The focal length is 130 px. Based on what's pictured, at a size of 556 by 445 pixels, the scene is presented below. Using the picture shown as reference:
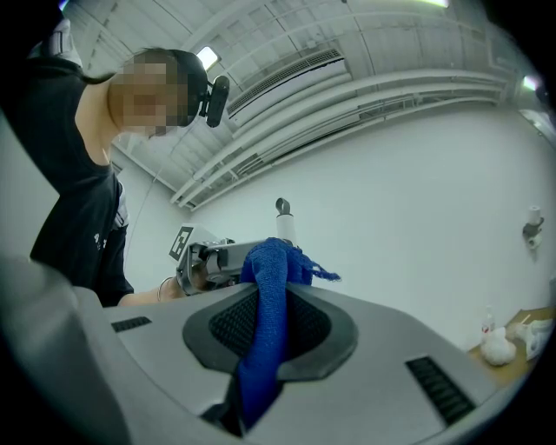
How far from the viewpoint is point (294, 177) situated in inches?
51.14

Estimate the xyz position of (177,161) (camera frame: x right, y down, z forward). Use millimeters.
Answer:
(-1650, -972, 1783)

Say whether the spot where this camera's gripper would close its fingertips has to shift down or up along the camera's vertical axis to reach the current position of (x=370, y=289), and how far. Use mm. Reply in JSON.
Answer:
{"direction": "down", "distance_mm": 314}

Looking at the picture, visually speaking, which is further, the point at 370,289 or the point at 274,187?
the point at 274,187

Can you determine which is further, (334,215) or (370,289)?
(334,215)

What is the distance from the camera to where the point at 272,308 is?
0.274ft

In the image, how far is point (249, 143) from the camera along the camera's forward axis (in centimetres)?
139.9

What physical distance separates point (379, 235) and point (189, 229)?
34.74 inches

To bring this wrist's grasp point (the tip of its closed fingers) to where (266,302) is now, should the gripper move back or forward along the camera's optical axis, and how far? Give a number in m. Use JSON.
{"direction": "back", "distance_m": 0.021}

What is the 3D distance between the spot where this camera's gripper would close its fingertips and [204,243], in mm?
103

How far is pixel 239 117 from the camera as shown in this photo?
1184mm

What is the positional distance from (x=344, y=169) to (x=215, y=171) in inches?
62.41

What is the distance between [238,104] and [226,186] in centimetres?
117.8

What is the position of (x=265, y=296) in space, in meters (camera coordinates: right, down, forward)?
(-0.008, 0.057, 0.088)

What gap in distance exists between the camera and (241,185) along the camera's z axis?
1824mm

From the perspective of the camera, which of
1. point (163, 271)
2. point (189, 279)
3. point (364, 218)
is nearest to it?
point (189, 279)

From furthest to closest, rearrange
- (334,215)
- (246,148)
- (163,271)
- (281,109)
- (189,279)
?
(163,271)
(246,148)
(281,109)
(334,215)
(189,279)

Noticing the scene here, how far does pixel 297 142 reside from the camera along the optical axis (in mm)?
1385

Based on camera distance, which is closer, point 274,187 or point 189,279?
point 189,279

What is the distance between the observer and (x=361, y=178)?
898 mm

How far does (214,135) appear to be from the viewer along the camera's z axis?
1.512m

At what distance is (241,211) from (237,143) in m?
0.779

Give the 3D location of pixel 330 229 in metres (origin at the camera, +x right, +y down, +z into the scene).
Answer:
(0.366, 0.072, 0.843)

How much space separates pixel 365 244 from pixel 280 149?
134.9 centimetres

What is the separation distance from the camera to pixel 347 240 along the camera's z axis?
0.746m

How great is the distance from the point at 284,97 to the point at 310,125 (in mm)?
395

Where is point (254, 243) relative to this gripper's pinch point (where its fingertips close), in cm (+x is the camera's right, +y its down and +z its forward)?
(-1.7, -2.7, 3.0)
